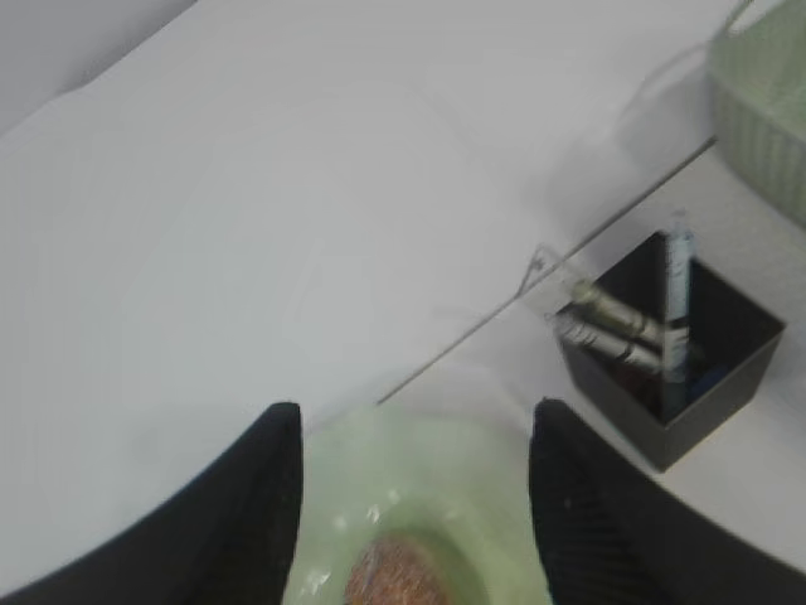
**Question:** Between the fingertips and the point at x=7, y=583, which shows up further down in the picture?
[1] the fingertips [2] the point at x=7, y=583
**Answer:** [2] the point at x=7, y=583

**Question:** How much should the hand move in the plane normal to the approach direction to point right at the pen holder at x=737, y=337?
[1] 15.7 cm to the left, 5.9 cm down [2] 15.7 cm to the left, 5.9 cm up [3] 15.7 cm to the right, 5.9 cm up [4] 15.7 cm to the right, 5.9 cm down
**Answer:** [4] 15.7 cm to the right, 5.9 cm down

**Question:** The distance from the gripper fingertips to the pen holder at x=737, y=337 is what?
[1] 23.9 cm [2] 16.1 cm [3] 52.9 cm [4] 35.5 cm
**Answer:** [1] 23.9 cm

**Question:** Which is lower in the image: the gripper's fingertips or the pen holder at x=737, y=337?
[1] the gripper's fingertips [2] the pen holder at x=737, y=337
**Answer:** [1] the gripper's fingertips

